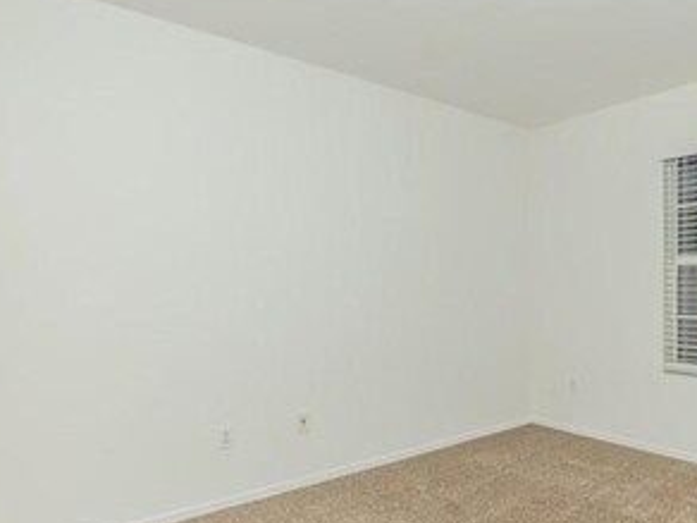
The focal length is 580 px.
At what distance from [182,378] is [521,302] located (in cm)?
268

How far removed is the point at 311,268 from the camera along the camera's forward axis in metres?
3.68

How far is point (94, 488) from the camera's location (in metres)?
3.08

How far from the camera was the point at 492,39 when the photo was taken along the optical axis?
309cm

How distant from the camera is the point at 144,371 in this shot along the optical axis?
3213 millimetres

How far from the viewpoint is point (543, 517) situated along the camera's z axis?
108 inches

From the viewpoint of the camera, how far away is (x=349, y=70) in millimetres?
3757

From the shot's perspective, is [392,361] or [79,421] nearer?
[79,421]

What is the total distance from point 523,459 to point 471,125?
252cm

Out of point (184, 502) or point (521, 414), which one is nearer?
point (184, 502)

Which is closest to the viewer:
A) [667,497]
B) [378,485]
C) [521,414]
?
[667,497]

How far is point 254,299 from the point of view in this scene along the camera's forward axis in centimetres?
350

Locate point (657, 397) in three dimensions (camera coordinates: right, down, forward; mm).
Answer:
(2156, 954, 3594)

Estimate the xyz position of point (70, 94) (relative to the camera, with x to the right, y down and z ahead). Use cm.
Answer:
(-119, -76, 310)

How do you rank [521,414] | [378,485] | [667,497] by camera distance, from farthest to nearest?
[521,414], [378,485], [667,497]

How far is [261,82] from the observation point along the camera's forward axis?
11.6 feet

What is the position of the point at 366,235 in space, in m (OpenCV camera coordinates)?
(0.17, -0.17, 3.89)

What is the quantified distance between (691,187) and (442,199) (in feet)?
5.76

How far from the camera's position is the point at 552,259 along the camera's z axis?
4493 mm

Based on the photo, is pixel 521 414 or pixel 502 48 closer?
pixel 502 48

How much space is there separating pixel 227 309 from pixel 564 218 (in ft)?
8.59

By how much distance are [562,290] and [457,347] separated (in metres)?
1.00

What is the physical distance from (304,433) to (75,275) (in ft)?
4.80
